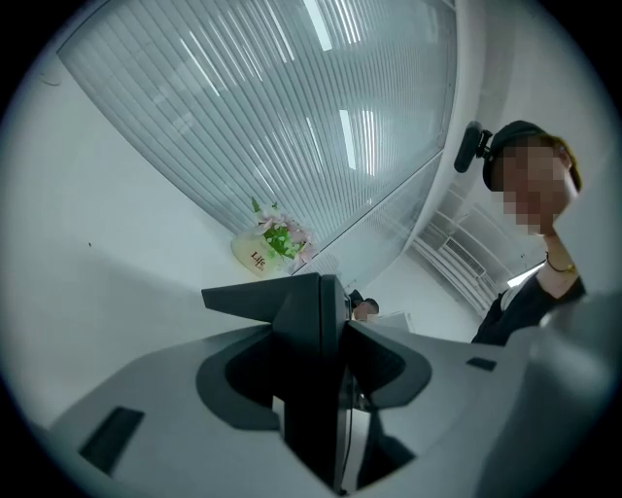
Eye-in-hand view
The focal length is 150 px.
Am I right that the spot at (373, 309) is closer to the camera than the spot at (261, 189), or not? True or false?
Answer:
False.
Am I right that the spot at (441, 287) is closer to the camera than the spot at (266, 276), or not? True or false?
Answer:
False.
Am I right that the spot at (386, 156) is closer to the camera than the spot at (187, 277), or not? True or false?
Answer:
False.
